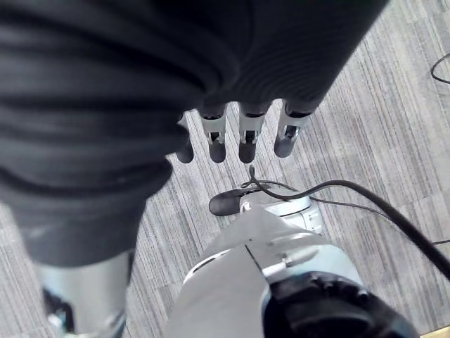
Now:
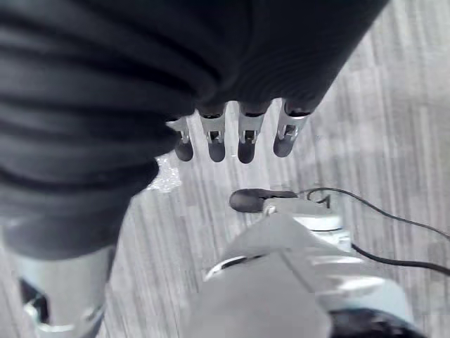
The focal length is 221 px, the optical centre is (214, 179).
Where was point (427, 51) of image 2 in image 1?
hidden
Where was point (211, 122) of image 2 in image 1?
on the gripper
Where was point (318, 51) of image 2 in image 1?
on the gripper
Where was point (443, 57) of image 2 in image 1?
hidden
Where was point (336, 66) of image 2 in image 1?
on the gripper
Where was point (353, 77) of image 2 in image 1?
hidden
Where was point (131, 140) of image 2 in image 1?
on the gripper
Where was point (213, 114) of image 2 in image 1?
on the gripper
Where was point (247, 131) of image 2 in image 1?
on the gripper
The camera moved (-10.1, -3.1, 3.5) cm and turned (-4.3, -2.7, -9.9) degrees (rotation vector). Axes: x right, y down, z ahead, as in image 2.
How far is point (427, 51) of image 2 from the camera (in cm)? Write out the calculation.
Same point in image 1: hidden, so can't triangulate
Estimated depth ≈ 56.7 cm
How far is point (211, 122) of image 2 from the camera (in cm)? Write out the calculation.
Same point in image 1: it moves with the camera, so can't triangulate
Estimated depth ≈ 13.6 cm
